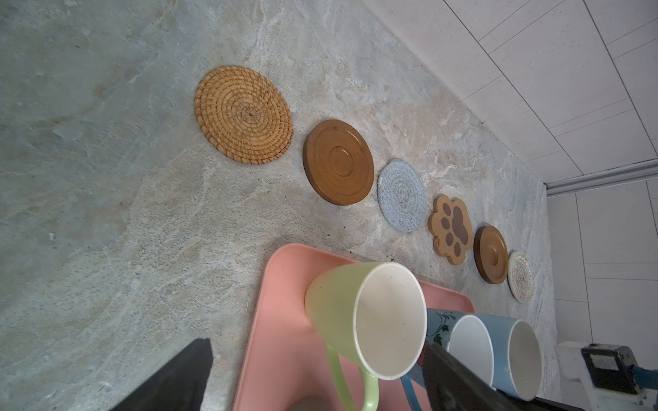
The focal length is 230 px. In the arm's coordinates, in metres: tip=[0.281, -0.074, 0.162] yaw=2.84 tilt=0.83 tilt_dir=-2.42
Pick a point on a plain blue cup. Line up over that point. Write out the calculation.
Plain blue cup: pixel (523, 356)
Going straight down, the gripper lands at: (237, 306)
Error right in the image ≈ 0.325 m
Error up in the image ≈ -0.068 m
Image right, in the arm's axes = (cos(yaw), sin(yaw)) = (cos(2.84), sin(2.84)) = (-0.955, 0.297)
Image up, in the arm's axes = (-sin(yaw), cos(yaw)) = (-0.297, -0.955)
Move = error right × image right + error up × image up = 0.325 × (-0.955, 0.297) + (-0.068) × (-0.297, -0.955) = (-0.290, 0.161) m
Target = tip + move = (0.281, -0.074) + (-0.290, 0.161) = (-0.009, 0.087) m
Length of the move = √((-0.290)² + 0.161²) = 0.332 m
Lined up before the move (within 0.02 m)? 0.332 ≥ 0.02, so no
